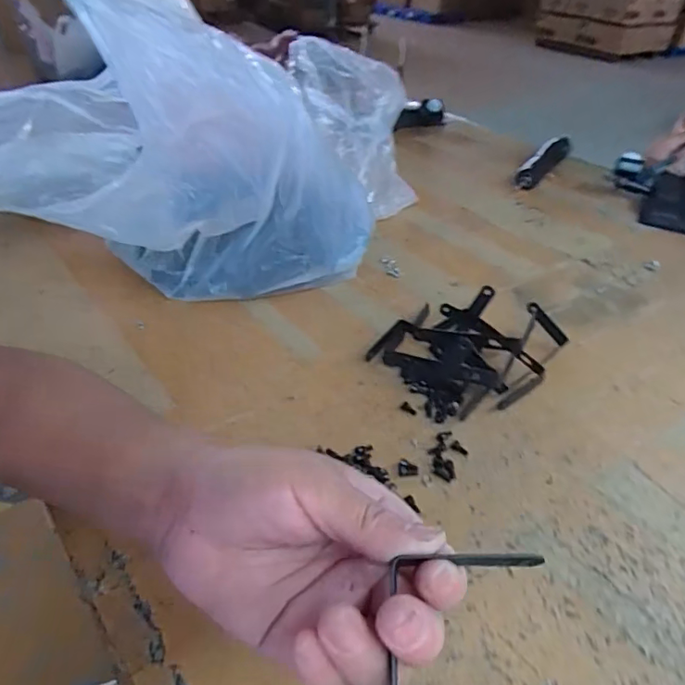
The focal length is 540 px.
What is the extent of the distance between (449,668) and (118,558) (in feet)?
0.62

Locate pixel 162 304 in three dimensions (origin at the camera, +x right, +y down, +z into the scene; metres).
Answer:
(-0.172, -0.036, 0.518)

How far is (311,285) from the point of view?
53.8cm

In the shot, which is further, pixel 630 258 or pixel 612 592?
pixel 630 258

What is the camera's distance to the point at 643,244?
0.68 meters

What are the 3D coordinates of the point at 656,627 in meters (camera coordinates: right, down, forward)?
(0.173, 0.157, 0.294)

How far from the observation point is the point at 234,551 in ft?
0.65

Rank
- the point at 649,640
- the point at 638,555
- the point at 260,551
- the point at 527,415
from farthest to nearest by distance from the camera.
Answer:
the point at 527,415 → the point at 638,555 → the point at 649,640 → the point at 260,551

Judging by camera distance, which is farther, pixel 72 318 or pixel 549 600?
pixel 72 318

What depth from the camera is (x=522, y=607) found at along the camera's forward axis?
300 mm

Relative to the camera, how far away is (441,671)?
27.1cm

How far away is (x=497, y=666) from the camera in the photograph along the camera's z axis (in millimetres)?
276

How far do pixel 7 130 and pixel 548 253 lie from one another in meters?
0.59

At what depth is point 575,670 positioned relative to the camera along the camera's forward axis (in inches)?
10.87

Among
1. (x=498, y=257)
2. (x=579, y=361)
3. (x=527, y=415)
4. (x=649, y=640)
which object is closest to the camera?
(x=649, y=640)

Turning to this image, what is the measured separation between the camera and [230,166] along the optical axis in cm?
41.5

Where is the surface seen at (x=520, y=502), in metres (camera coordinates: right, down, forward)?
(0.117, 0.106, 0.354)

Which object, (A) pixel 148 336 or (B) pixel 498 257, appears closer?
(A) pixel 148 336

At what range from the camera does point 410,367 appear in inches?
17.43

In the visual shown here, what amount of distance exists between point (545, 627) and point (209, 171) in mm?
371

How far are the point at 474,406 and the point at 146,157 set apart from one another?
303 millimetres

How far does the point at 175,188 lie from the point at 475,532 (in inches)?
12.57

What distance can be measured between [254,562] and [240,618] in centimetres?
2.1
